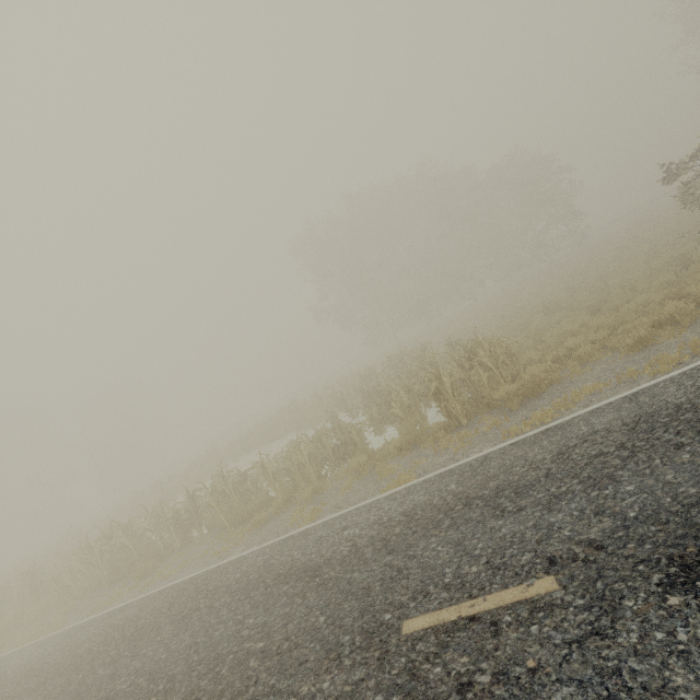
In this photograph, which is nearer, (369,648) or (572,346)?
(369,648)

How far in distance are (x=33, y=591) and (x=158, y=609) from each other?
1221cm

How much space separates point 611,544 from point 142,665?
25.2 ft

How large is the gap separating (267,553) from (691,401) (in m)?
8.36

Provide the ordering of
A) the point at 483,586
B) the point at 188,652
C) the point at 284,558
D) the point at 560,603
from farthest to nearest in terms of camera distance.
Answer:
the point at 284,558
the point at 188,652
the point at 483,586
the point at 560,603

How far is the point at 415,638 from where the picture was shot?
3.81m

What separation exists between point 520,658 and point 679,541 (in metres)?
1.86

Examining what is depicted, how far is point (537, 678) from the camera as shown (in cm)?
287

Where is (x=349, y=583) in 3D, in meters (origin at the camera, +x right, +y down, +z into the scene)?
(-0.01, 3.52, 5.28)

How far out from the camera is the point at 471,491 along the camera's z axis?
5930mm

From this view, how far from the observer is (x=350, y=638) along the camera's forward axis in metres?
4.27

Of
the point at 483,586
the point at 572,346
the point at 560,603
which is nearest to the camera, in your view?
the point at 560,603

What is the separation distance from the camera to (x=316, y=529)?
7.77 m

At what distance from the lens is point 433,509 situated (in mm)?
6031

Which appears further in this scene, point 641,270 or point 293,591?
point 641,270

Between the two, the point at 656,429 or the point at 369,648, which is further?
the point at 656,429

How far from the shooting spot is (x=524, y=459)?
602cm
